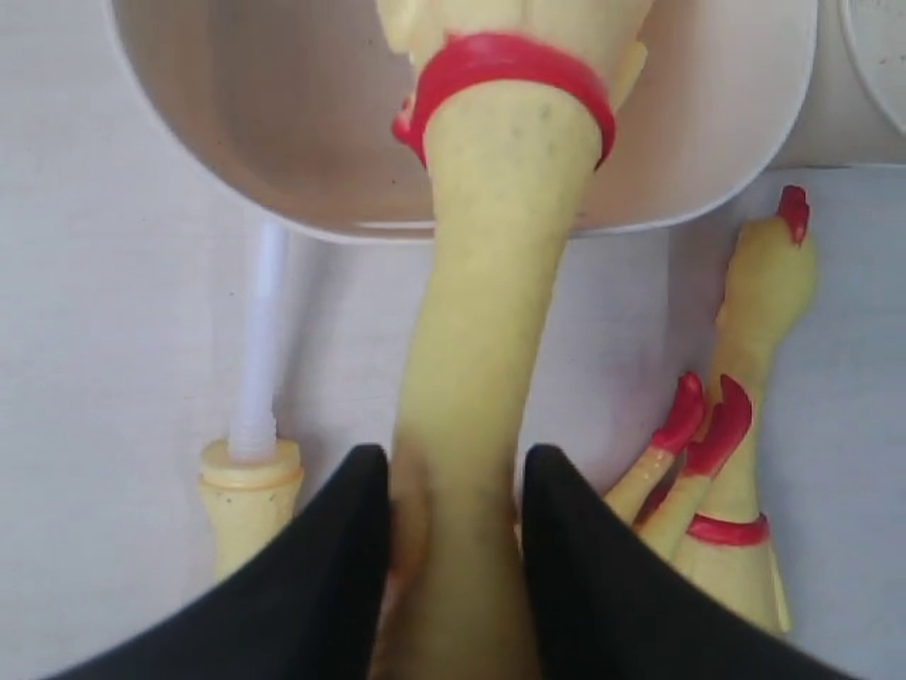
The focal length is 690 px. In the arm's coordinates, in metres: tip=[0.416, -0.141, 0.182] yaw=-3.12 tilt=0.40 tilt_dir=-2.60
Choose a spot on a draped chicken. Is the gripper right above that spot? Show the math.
Draped chicken: pixel (489, 284)
Where the gripper would land: (460, 494)
Error right in the image ≈ 0.007 m
Error up in the image ≈ 0.036 m
Image right, in the arm's axes = (cos(yaw), sin(yaw)) = (cos(-3.12), sin(-3.12)) = (-1.000, -0.022)
Image up, in the arm's axes = (-sin(yaw), cos(yaw)) = (0.022, -1.000)
Move = error right * image right + error up * image up = 0.007 * (-1.000, -0.022) + 0.036 * (0.022, -1.000) = (-0.006, -0.036) m
New position = tip + move = (0.416, -0.141) + (-0.006, -0.036) = (0.410, -0.177) m
Length of the move = sqrt((-0.006)^2 + (-0.036)^2) = 0.036 m
Lined up (within 0.02 m)? 0.036 >= 0.02, so no
